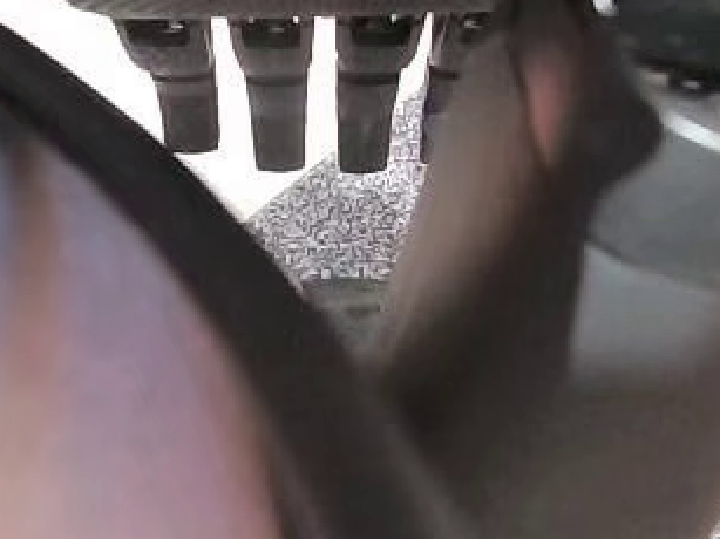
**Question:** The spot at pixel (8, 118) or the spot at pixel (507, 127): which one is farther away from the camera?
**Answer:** the spot at pixel (8, 118)

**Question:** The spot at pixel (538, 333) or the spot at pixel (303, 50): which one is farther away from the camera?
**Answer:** the spot at pixel (303, 50)

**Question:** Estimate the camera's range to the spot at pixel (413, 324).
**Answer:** 0.076m

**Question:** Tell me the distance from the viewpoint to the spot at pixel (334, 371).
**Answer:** 0.083m

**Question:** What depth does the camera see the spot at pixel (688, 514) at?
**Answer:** 0.074m

